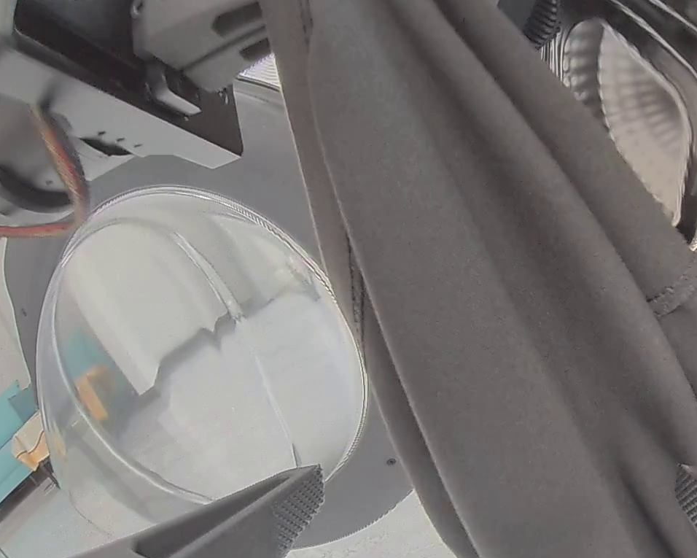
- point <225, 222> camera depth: 28.5 centimeters
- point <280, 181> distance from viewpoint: 27.1 centimeters
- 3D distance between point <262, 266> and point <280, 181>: 6.1 centimeters
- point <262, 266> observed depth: 28.7 centimeters
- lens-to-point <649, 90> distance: 30.5 centimeters
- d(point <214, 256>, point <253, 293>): 3.9 centimeters
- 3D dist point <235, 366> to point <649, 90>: 50.5 centimeters
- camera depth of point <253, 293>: 29.1 centimeters
